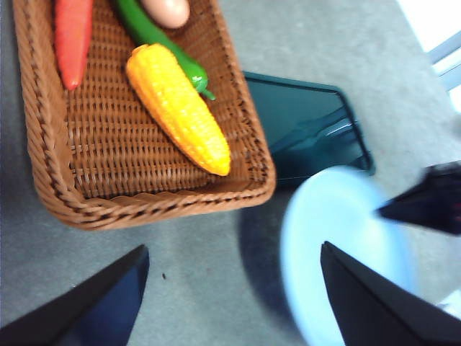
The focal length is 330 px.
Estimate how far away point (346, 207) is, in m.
0.411
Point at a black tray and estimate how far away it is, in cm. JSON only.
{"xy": [302, 122], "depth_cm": 47.8}
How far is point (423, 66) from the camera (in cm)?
88.7
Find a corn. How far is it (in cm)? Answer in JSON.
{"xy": [181, 108], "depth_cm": 29.4}
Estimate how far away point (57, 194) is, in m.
0.204
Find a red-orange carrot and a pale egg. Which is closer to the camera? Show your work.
Red-orange carrot: at (73, 37), depth ~ 27.7 cm
Pale egg: at (166, 11), depth ~ 35.2 cm
Compare the depths: 27.7 < 35.2
Answer: red-orange carrot
